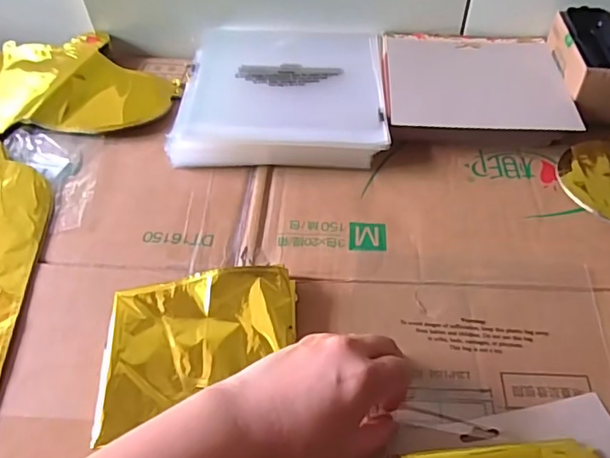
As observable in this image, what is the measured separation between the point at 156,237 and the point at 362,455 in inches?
10.82

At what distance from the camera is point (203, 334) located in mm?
408

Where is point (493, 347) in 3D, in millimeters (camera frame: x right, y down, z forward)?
(147, 93, 408)

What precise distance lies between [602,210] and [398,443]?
31.2cm

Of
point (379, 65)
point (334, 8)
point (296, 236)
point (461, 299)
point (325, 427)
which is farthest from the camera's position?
point (334, 8)

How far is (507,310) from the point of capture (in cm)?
42.8

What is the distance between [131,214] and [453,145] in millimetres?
339

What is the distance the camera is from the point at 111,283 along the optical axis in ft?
1.50

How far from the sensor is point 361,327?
421 millimetres

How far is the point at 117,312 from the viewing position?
1.401 ft

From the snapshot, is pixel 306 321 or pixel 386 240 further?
pixel 386 240

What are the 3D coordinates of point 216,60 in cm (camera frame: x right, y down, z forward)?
(-10.5, -20.1, 62.6)

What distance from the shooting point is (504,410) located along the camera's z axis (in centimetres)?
37.9

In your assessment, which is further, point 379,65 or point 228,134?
point 379,65

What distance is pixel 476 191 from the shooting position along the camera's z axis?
51.9 centimetres

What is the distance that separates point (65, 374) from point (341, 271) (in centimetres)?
23.0

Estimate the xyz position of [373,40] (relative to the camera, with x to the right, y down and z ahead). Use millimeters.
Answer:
(86, -235, 646)

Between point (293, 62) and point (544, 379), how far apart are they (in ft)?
1.43

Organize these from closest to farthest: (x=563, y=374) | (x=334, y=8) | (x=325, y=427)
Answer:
(x=325, y=427) → (x=563, y=374) → (x=334, y=8)

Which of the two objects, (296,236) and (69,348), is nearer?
(69,348)

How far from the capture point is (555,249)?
1.530 ft

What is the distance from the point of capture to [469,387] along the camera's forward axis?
389 mm

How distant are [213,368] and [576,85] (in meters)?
0.47
